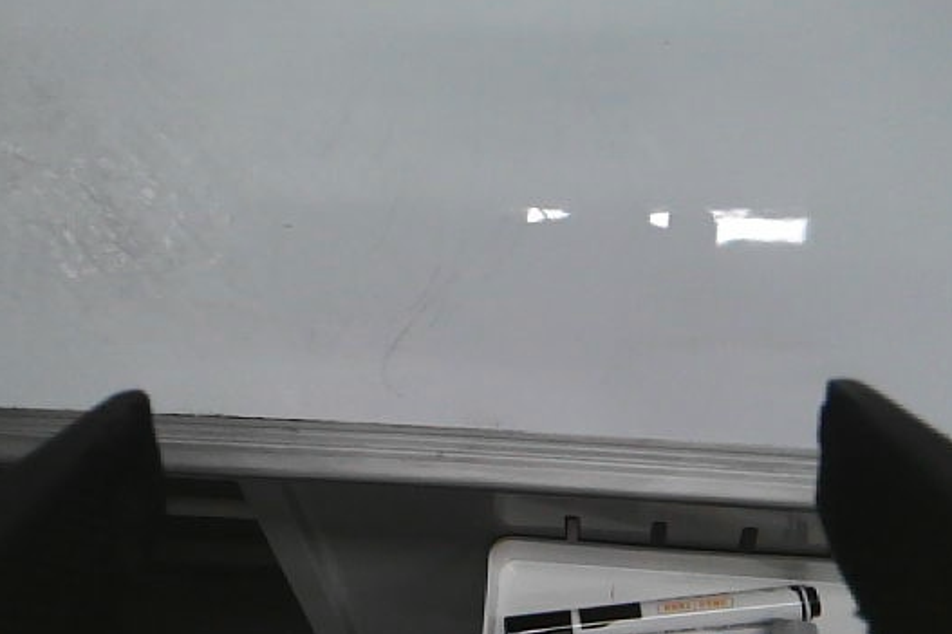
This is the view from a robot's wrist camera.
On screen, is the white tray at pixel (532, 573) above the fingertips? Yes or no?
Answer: No
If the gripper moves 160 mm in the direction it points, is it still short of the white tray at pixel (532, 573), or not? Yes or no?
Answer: Yes
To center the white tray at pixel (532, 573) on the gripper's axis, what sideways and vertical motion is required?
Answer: Right 0.9 in; down 9.3 in
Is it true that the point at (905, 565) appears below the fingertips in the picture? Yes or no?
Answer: Yes
